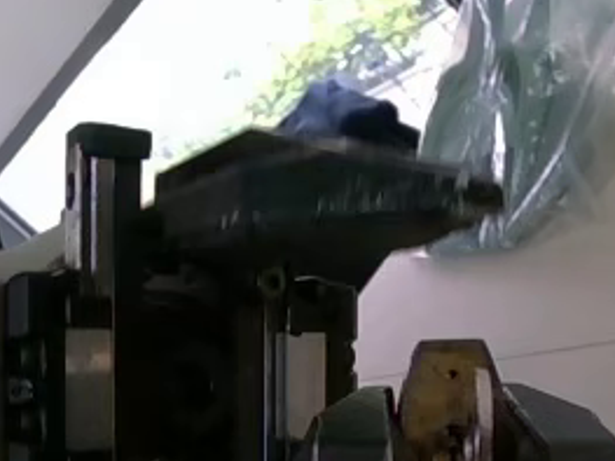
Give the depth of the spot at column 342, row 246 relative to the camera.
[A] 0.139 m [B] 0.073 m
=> A
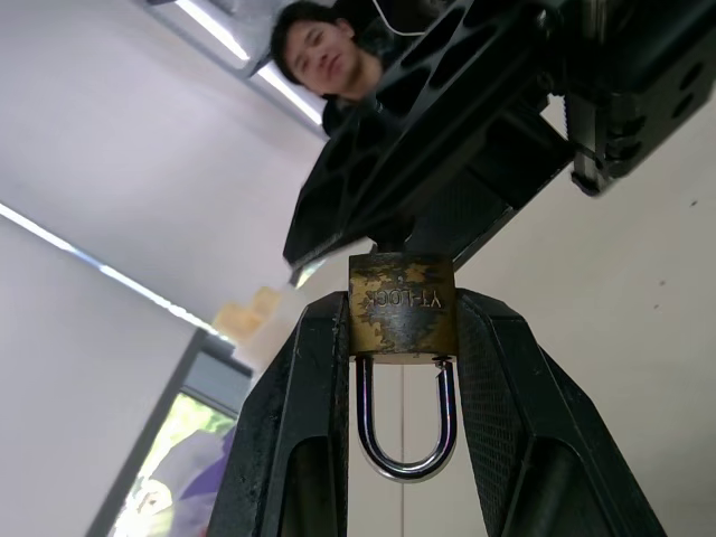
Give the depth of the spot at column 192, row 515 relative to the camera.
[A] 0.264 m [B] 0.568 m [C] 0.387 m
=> C
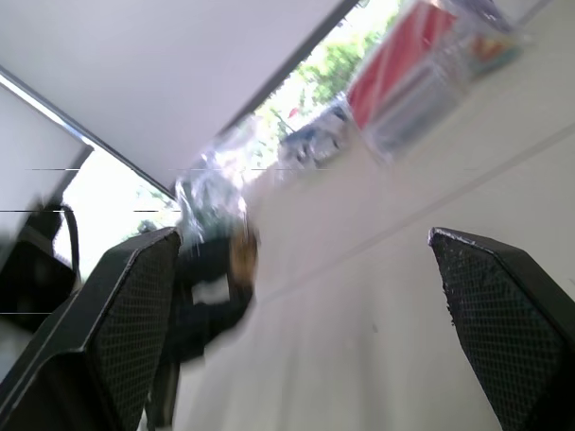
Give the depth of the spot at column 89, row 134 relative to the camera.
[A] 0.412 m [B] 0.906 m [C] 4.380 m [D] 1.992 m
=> B
